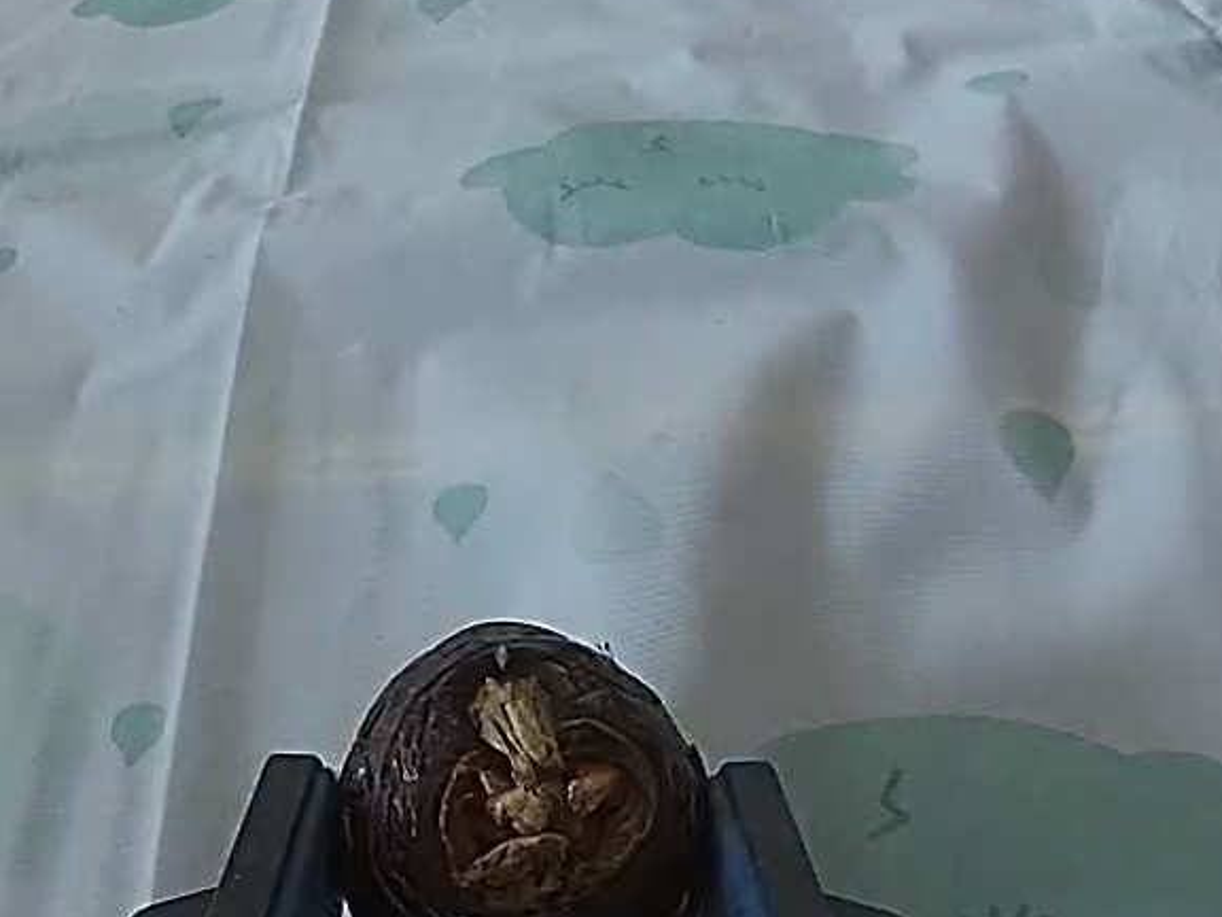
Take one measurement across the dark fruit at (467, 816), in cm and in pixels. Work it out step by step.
Actual size: about 3.2 cm
Endpoints: (340, 816), (701, 816)
Size in pixels = 701 - 340 = 361 px
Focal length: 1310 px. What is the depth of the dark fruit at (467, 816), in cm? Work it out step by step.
Distance from the camera = focal length * actual size / size in pixels = 1310 * 3.2 / 361 = 11.6 cm
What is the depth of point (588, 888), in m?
0.108
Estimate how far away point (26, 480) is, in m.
0.186
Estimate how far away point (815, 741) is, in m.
0.141
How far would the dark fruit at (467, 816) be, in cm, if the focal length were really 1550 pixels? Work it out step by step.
Distance from the camera = focal length * actual size / size in pixels = 1550 * 3.2 / 361 = 13.7 cm
